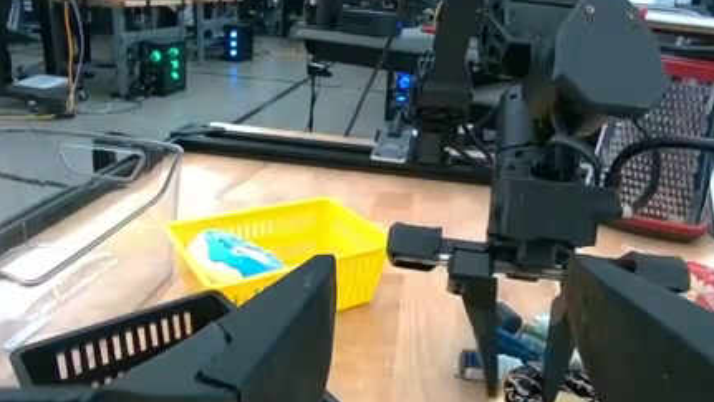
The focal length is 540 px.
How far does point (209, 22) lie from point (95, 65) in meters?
0.999

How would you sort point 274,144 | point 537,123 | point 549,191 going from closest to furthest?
point 549,191 → point 537,123 → point 274,144

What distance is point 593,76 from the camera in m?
0.271

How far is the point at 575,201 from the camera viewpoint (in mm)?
282

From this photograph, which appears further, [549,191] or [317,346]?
[549,191]

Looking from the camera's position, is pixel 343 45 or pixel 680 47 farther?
pixel 343 45

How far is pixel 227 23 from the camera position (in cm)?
476.9

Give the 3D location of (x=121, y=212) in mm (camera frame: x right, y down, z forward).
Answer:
(-243, 11, 577)

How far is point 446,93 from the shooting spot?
0.708m

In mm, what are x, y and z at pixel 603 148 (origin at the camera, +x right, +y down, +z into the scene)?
(302, -65, 631)

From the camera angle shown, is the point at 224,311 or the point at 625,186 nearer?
the point at 224,311

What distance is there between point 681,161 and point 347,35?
0.792m

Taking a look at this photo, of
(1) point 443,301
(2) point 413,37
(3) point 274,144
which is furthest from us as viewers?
(2) point 413,37

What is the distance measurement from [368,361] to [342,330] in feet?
0.134

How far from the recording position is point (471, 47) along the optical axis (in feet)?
2.296

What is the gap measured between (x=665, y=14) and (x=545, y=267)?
43.7 cm

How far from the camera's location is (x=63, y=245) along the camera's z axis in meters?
0.501

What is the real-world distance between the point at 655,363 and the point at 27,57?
207.42 inches

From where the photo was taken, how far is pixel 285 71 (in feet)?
16.605

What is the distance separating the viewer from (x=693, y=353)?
6.5 centimetres

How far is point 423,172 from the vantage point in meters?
0.740

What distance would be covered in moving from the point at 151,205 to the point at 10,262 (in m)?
0.160

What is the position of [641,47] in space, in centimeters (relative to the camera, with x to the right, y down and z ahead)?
(15.6, -8.5, 27.9)
